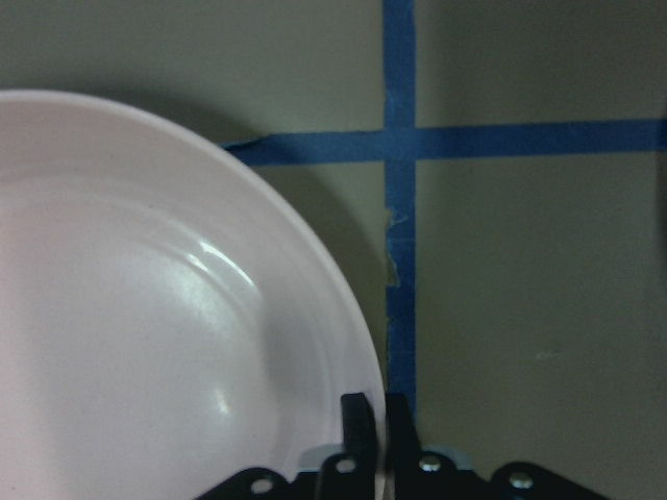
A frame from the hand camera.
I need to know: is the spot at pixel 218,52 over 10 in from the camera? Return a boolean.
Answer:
False
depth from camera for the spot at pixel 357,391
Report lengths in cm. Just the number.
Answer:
15.4
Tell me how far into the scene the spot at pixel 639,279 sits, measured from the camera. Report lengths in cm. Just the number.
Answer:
16.6
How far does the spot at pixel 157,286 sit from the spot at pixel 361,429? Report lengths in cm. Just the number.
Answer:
7.9
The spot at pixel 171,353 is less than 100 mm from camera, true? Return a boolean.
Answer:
False
